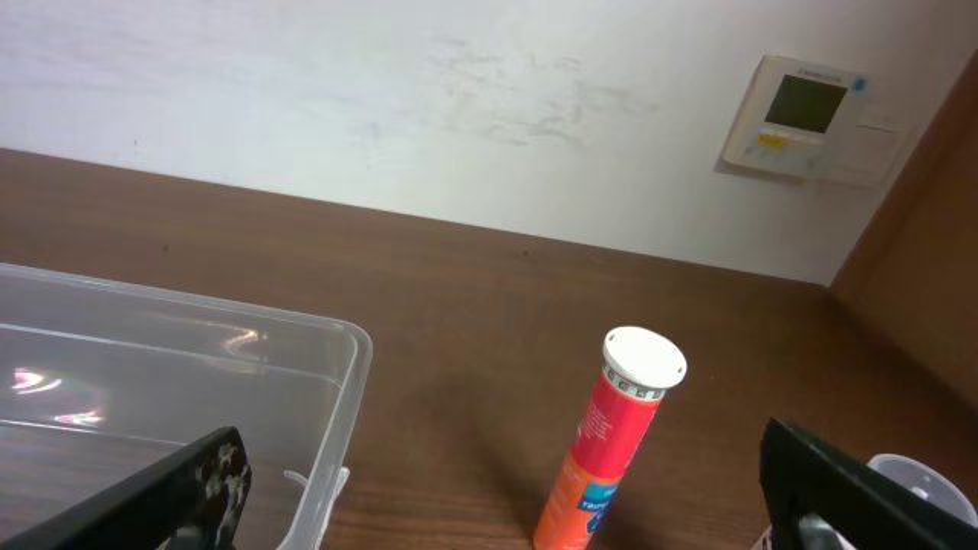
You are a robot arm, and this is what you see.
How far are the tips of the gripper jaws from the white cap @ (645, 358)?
~12.0 centimetres
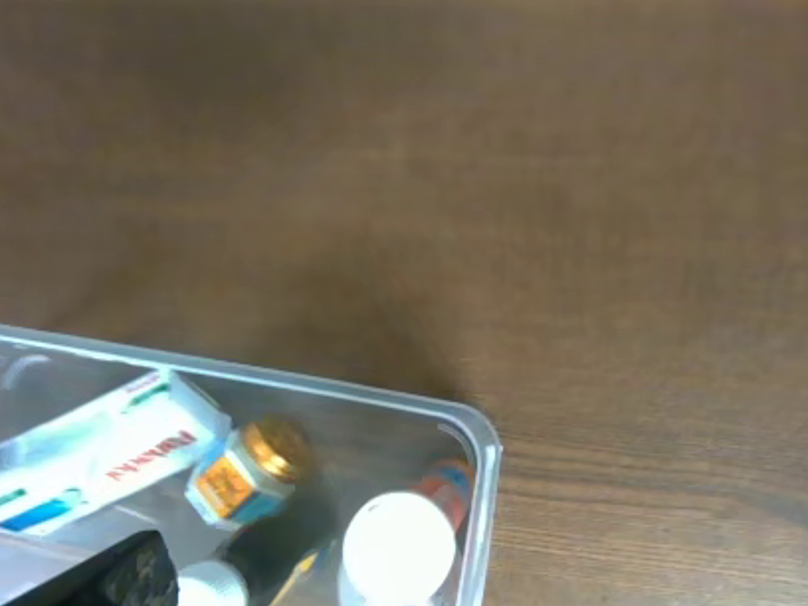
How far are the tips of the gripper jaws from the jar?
~24.3 centimetres
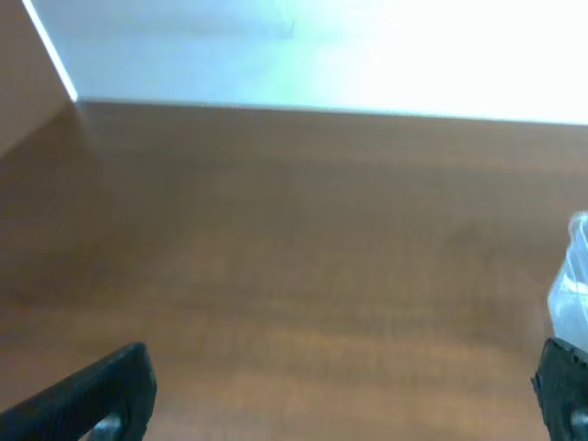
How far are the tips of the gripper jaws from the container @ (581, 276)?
~27.7 centimetres
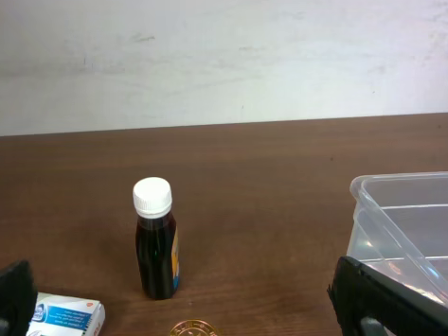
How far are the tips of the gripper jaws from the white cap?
~14.4 centimetres
